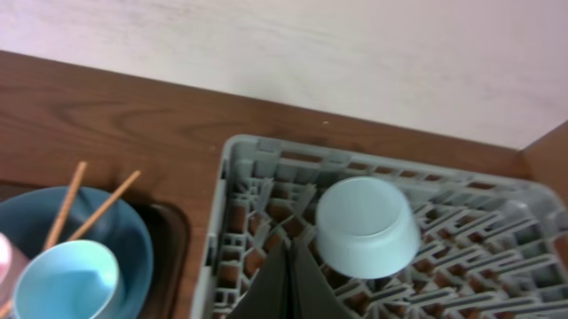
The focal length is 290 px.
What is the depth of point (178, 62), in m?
0.483
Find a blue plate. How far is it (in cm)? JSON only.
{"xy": [28, 211], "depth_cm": 32.1}
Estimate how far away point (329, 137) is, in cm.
52.3
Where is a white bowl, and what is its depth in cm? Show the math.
Pixel: (367, 240)
Edge pixels: (366, 176), (370, 277)
Apparent size = sqrt((370 - 366)^2 + (277 - 176)^2) = 101 px
Real size ≈ 11.2 cm
Depth = focal length * real size / apparent size = 290 * 11.2 / 101 = 32.2 cm
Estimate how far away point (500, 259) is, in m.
0.422
